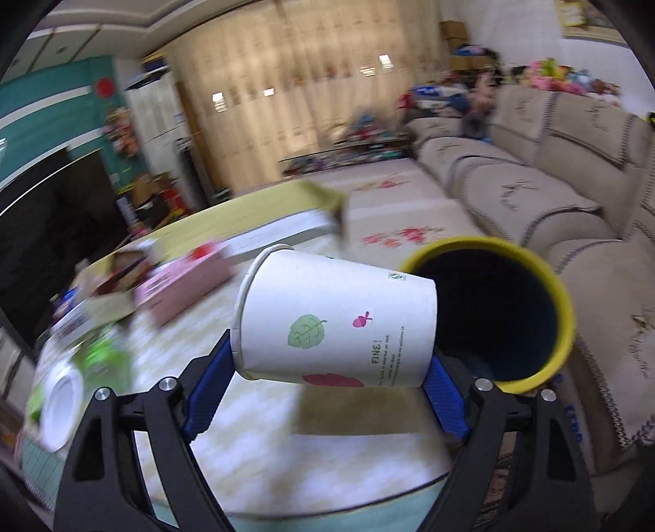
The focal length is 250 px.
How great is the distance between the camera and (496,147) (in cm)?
136.5

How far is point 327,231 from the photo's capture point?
32.3 centimetres

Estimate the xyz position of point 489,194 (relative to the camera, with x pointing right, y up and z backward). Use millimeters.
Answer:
(741, 332, -924)

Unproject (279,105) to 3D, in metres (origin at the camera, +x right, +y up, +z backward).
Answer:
(-0.494, 1.770, -2.291)

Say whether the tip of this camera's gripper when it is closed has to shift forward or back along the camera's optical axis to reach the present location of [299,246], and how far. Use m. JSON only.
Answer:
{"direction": "forward", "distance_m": 0.177}

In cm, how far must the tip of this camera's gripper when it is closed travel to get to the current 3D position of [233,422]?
10.2

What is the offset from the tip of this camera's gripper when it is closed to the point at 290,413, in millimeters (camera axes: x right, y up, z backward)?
(-25, -62, -21)

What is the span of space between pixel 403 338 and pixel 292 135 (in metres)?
2.884

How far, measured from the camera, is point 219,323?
9.10 inches

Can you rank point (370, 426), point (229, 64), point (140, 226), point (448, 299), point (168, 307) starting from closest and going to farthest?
point (370, 426), point (168, 307), point (448, 299), point (140, 226), point (229, 64)

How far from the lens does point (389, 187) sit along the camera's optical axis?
1696 millimetres

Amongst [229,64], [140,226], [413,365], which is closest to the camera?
[413,365]

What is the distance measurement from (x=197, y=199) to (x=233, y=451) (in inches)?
102.58

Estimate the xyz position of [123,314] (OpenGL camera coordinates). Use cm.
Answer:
(-25.7, -5.9, -24.0)

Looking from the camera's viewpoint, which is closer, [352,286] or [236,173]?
[352,286]

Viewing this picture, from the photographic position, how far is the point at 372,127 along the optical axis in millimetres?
2363

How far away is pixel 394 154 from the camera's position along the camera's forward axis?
219.4 cm

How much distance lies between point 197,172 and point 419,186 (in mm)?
2018

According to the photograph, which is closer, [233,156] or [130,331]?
[130,331]

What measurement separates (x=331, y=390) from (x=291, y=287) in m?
0.100

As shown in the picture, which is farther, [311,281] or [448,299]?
[448,299]

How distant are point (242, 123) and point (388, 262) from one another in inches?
92.53

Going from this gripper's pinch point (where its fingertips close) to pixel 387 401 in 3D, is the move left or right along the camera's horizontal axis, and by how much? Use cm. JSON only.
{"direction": "right", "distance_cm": 3.9}

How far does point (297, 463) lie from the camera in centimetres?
12.1

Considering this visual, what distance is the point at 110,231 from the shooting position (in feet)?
4.798

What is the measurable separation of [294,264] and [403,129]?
271.9 centimetres

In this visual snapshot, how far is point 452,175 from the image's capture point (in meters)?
1.280
